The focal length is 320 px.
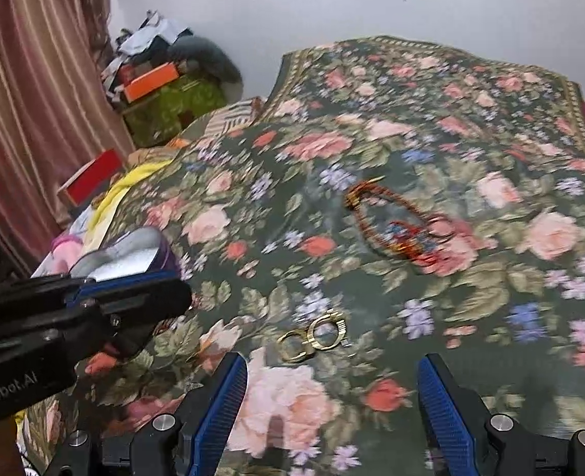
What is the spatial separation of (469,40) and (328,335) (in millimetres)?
1518

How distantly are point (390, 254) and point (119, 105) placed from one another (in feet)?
6.06

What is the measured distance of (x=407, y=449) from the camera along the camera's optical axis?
0.10 metres

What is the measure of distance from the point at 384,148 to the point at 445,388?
222mm

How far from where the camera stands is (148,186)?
39.2 centimetres

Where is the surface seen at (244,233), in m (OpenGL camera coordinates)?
(-0.038, 0.004, -0.255)

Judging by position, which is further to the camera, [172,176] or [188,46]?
[188,46]

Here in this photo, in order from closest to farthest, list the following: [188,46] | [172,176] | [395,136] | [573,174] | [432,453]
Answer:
[432,453] → [573,174] → [395,136] → [172,176] → [188,46]

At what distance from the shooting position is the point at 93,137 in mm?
1524

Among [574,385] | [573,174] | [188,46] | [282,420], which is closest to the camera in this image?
[574,385]

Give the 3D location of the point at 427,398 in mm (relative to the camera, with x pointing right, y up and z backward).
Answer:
(46, -55, -92)

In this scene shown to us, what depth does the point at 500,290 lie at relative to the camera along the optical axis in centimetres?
13.4

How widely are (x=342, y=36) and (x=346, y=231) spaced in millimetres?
1488

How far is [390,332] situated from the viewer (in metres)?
0.16

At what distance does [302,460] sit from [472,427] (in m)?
0.09

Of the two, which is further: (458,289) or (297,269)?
(297,269)

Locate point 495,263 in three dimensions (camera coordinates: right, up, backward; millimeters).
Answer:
(112, -11, -150)

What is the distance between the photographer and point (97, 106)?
1492 millimetres

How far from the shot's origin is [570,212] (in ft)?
0.45

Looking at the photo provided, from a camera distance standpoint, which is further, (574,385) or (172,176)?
(172,176)

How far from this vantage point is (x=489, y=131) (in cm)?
46.1

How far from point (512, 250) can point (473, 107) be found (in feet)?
1.67

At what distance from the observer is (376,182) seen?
0.23m
